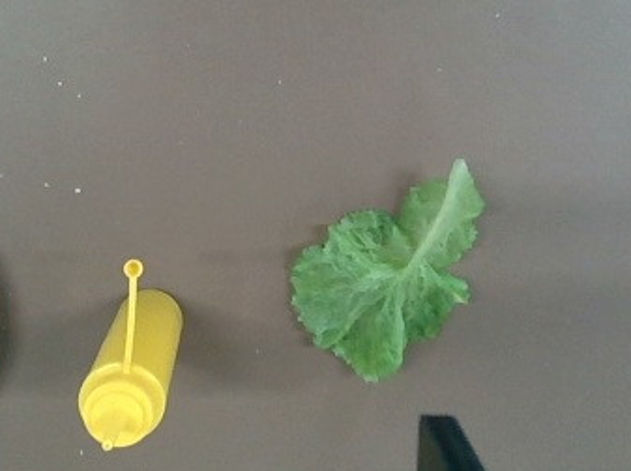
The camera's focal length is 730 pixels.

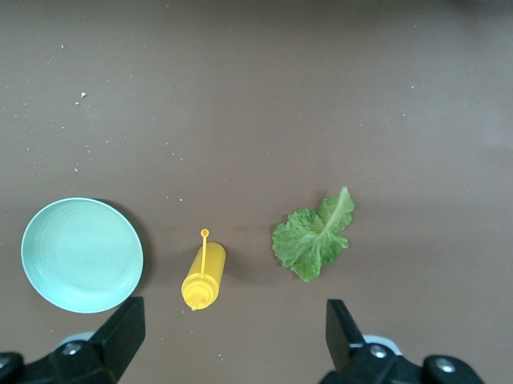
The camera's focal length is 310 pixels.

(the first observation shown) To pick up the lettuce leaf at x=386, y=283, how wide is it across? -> Best guess: 0.108 m.
